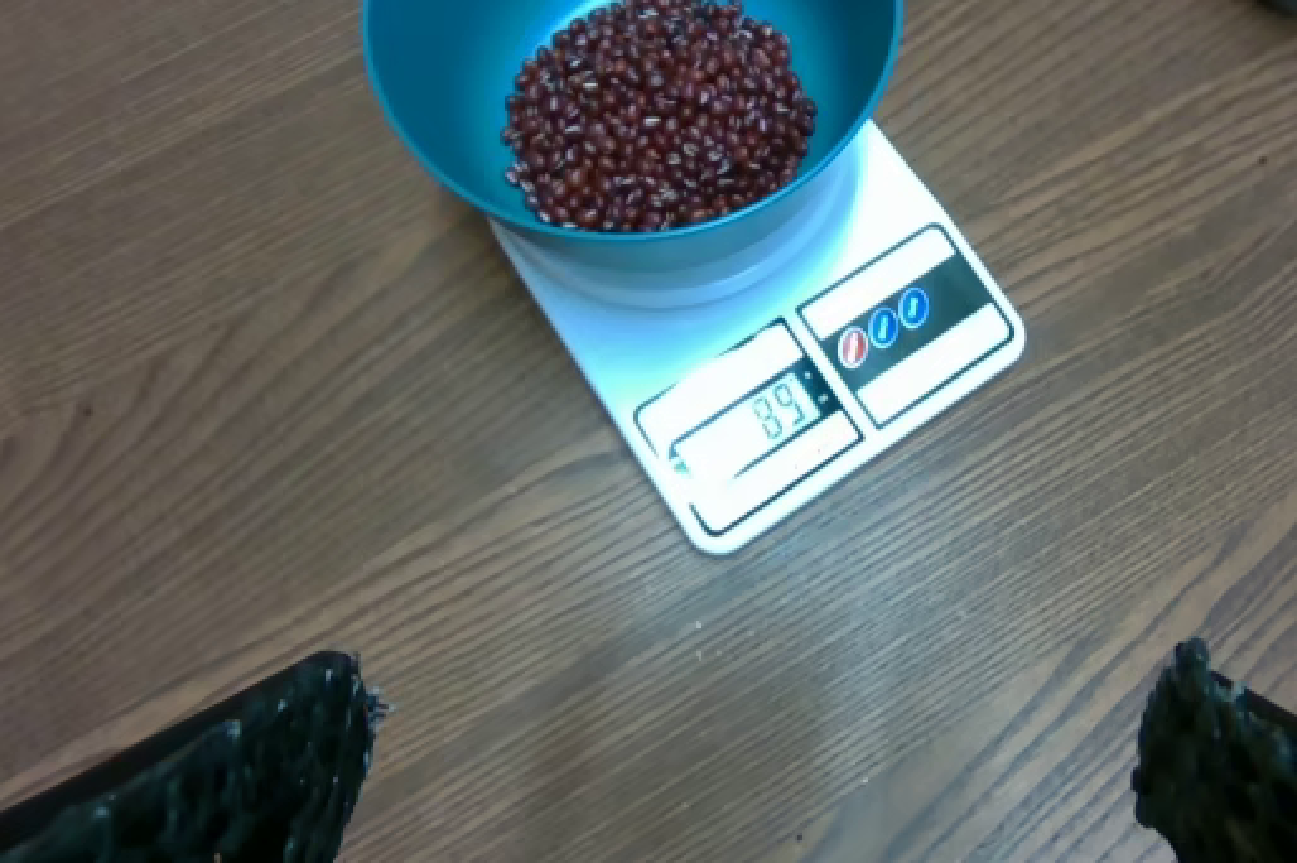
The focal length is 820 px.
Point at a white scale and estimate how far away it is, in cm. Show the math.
Location: (775, 367)
Edge pixels: (602, 397), (923, 183)
Apparent size = sqrt((923 - 602)^2 + (397 - 183)^2) = 386 px
Actual size: about 15.2 cm
Depth = focal length * actual size / apparent size = 820 * 15.2 / 386 = 32.3 cm
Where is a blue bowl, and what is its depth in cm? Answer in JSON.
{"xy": [460, 8], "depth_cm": 28.9}
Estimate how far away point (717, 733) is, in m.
0.296
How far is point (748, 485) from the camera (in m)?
0.303
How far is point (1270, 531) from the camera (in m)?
0.316
